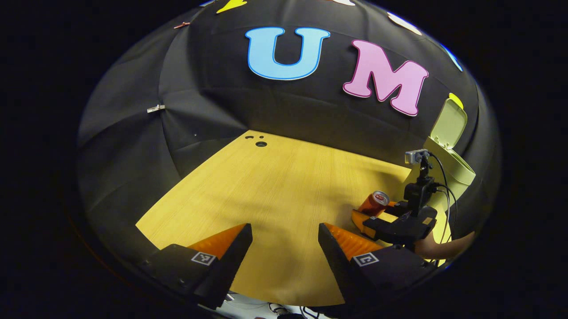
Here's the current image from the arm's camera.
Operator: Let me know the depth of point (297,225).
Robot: about 33.1 cm
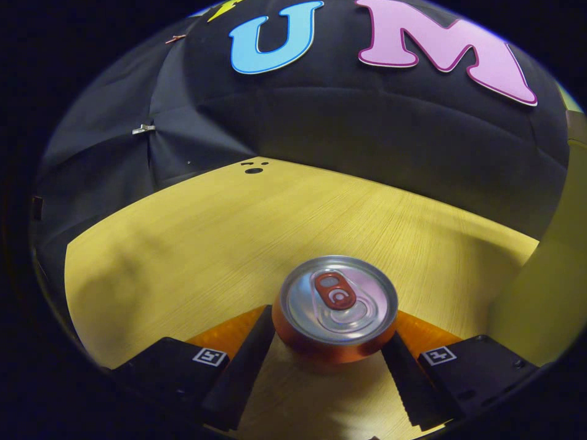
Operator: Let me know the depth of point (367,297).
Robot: about 8.3 cm
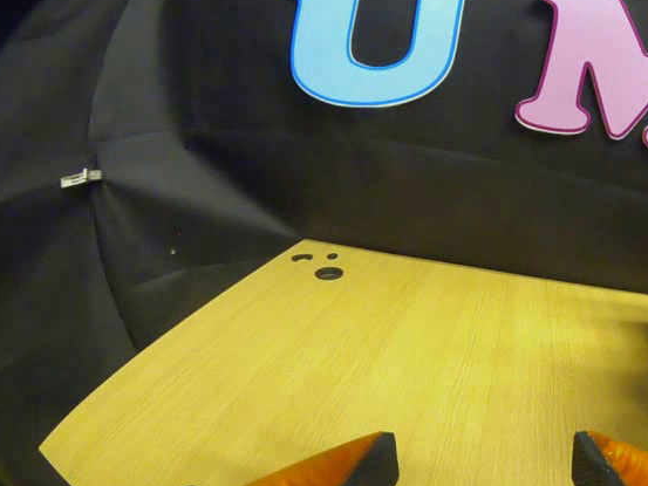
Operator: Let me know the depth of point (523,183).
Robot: about 54.5 cm
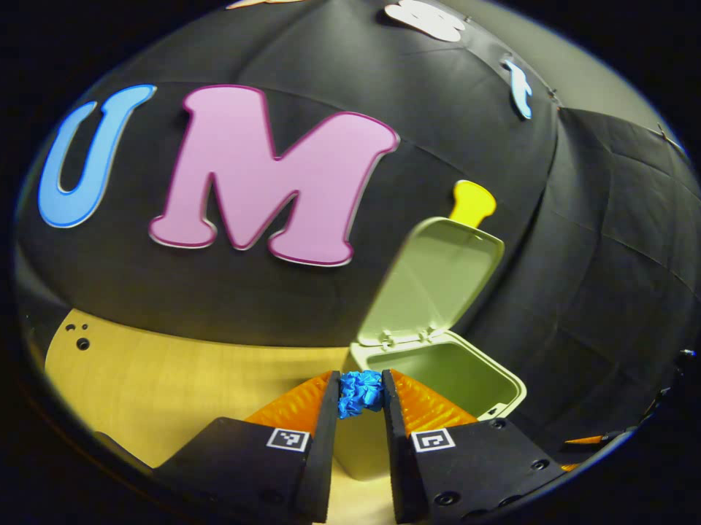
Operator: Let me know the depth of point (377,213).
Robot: about 42.8 cm
